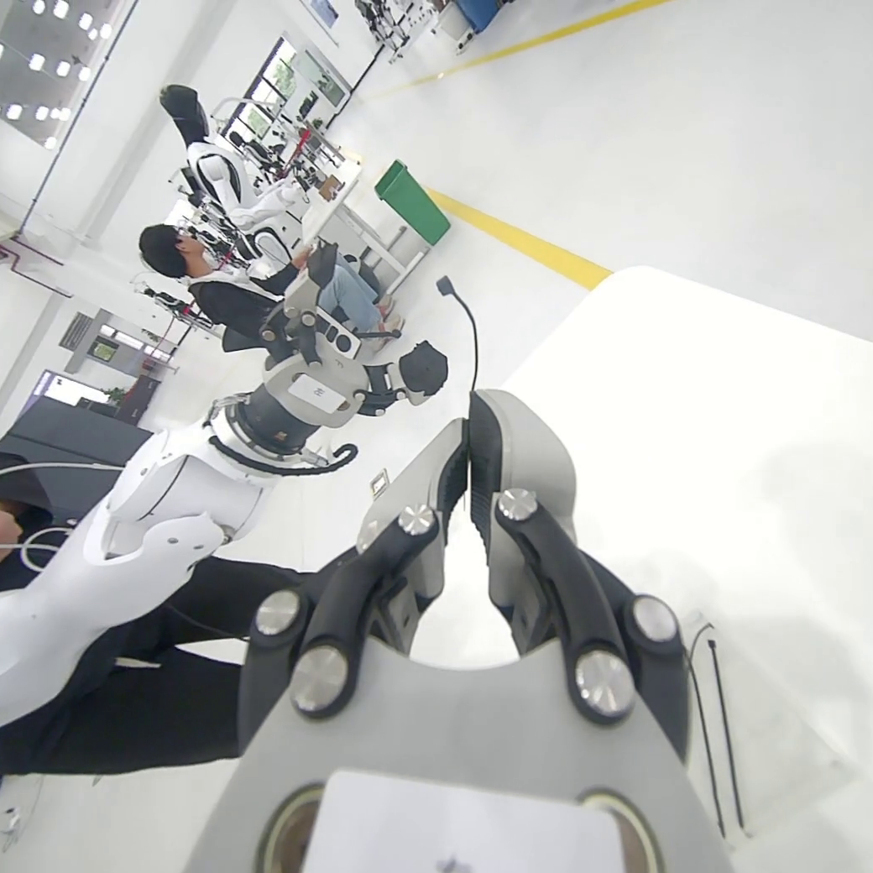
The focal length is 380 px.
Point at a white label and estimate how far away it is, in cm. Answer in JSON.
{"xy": [383, 829], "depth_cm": 4.3}
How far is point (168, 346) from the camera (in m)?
5.485
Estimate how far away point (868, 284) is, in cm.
87.3
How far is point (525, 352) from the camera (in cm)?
150.3
